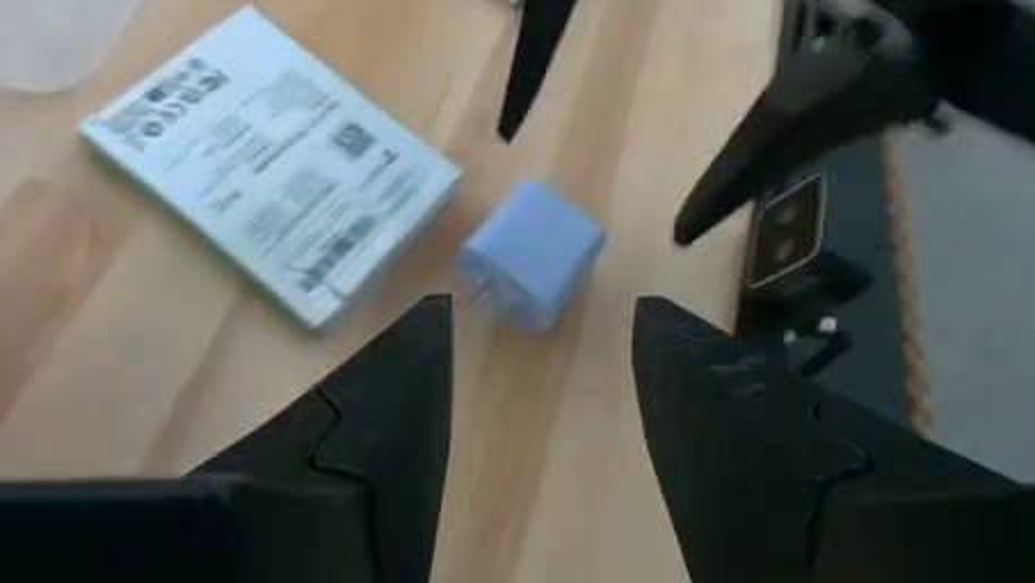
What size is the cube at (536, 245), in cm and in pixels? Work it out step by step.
Physical span ≈ 5.0 cm
Edges: (492, 307), (569, 201)
Span in pixels = √((569 - 492)² + (307 - 201)²) = 131 px
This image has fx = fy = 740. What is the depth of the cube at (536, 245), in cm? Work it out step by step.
Depth = focal length · physical span / span in pixels = 740 · 5.0 / 131 = 28.2 cm
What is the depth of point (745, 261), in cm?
32.3
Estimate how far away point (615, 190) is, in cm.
33.6
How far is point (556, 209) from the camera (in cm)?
28.1
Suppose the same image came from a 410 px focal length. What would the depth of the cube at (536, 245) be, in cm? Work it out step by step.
Depth = focal length · physical span / span in pixels = 410 · 5.0 / 131 = 15.6 cm
